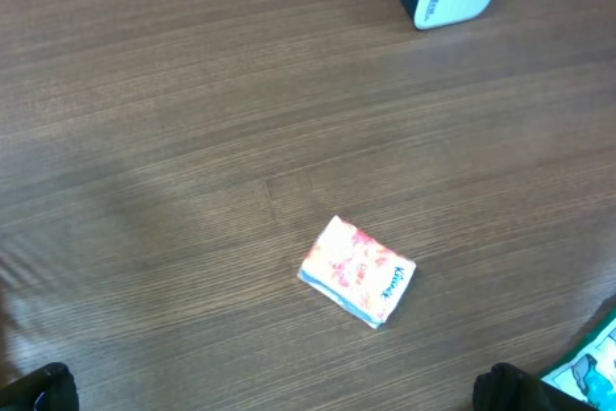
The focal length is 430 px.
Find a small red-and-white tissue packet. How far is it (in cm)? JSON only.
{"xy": [353, 270], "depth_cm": 31.6}
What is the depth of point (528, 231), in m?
0.37
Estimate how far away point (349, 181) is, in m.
0.37
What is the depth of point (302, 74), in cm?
40.9
